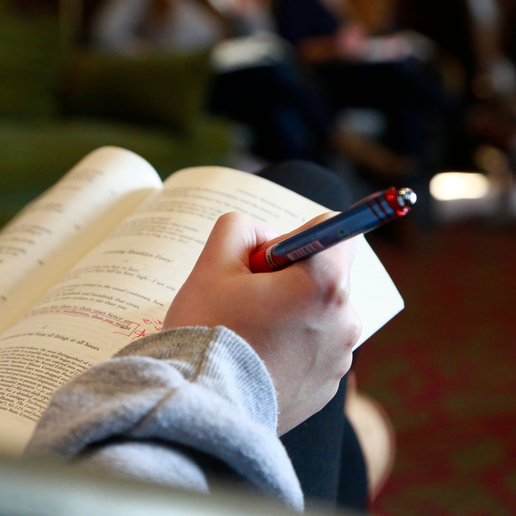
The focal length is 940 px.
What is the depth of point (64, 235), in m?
0.639
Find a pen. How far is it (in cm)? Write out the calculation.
Position in the image: (335, 230)
Endpoints: (250, 268), (416, 194)
Apparent span = sqrt((416 - 250)^2 + (268 - 194)^2) = 182 px
Actual span: about 8.5 cm
Depth = focal length * actual span / apparent span = 940 * 8.5 / 182 = 43.9 cm
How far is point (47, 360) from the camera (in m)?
0.498
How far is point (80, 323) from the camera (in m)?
0.516
